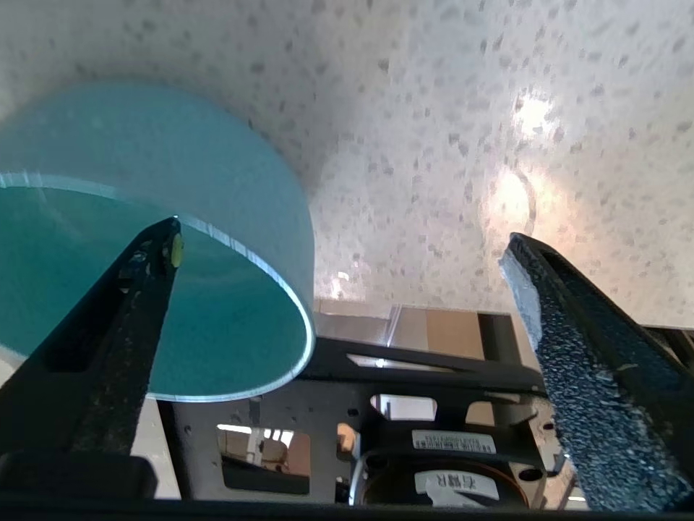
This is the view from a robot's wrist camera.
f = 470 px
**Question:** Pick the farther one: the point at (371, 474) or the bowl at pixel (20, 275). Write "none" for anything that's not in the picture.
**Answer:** the point at (371, 474)

